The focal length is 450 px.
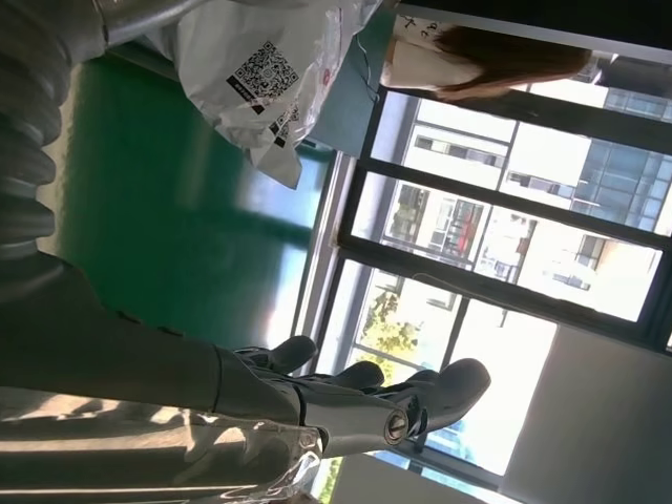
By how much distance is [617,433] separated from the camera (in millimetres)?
2354

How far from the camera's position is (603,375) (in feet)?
7.899

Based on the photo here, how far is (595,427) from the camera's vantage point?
2408 mm

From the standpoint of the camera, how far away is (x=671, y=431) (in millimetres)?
2236

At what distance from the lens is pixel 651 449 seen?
227.5cm

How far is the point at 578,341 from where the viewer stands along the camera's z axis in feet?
8.134

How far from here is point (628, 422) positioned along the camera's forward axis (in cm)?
233.6
